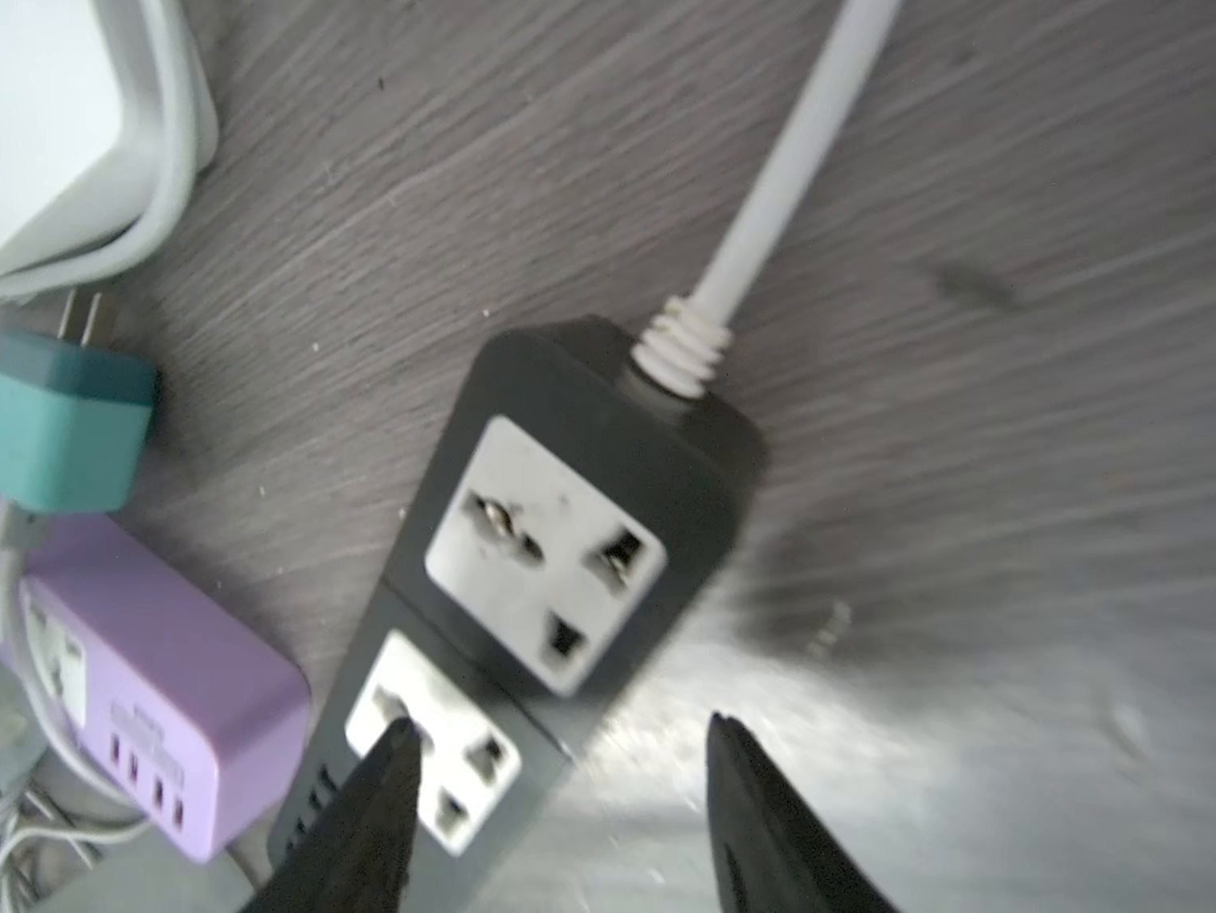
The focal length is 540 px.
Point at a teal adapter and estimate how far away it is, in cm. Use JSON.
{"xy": [67, 395], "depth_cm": 15.1}
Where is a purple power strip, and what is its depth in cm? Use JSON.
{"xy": [185, 703], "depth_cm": 15.4}
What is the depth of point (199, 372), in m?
0.167
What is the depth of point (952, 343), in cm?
8.6
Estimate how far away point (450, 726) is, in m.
0.096
